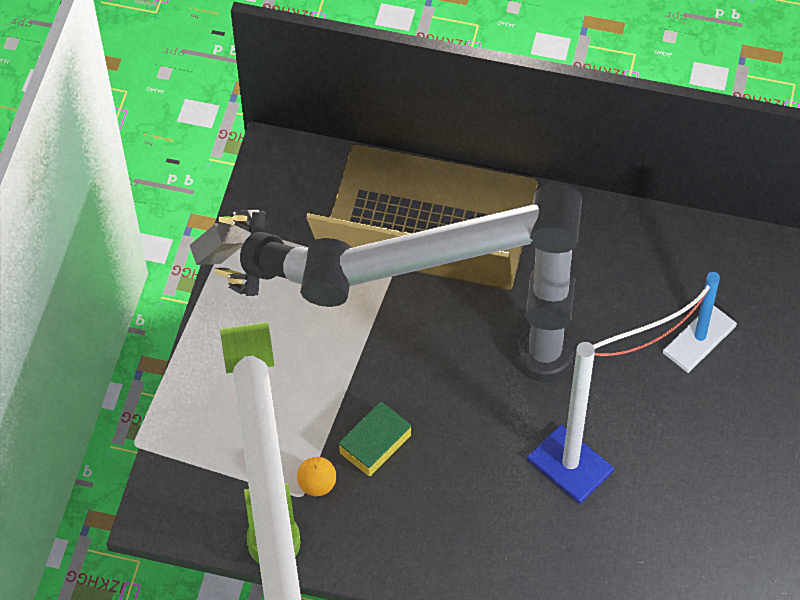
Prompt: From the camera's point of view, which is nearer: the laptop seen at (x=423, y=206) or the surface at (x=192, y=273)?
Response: The laptop seen at (x=423, y=206)

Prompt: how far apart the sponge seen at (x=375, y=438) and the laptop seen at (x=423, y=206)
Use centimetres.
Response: 47 cm

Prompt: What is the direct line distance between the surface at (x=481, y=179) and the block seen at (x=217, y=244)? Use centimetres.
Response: 58 cm

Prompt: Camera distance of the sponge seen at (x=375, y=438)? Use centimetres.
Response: 354 cm

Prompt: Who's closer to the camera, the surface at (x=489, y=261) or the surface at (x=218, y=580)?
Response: The surface at (x=489, y=261)

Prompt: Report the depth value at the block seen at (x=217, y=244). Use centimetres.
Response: 344 cm

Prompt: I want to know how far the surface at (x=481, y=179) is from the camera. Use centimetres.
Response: 382 cm

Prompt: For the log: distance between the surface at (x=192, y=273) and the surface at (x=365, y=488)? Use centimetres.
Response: 110 cm

